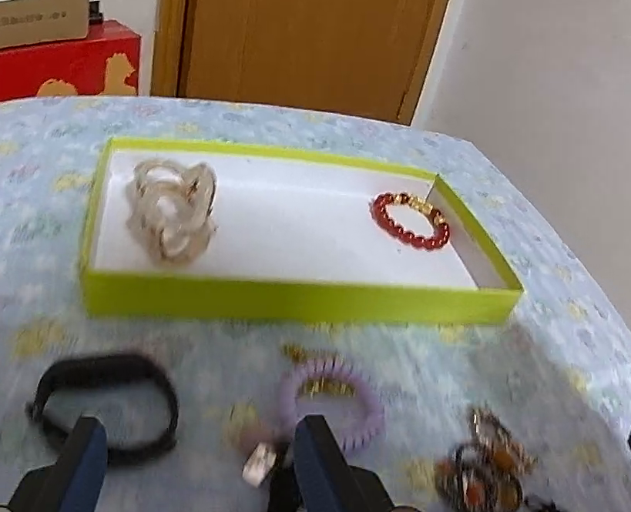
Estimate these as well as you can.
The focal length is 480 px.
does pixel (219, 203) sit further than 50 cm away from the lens No
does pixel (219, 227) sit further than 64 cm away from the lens No
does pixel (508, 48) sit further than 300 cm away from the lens No
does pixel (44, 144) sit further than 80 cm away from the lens No
